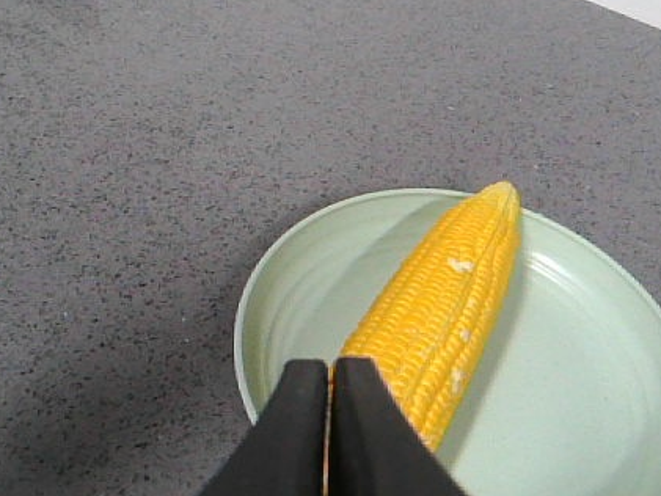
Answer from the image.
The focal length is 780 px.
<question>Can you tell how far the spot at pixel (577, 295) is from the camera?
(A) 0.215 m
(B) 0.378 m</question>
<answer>B</answer>
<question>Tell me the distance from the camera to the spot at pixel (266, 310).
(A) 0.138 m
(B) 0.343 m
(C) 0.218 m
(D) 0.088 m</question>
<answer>B</answer>
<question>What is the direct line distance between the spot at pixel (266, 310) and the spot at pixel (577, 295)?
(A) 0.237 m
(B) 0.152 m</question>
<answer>B</answer>
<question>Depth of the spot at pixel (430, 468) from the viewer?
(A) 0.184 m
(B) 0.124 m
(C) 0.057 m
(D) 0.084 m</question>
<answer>D</answer>
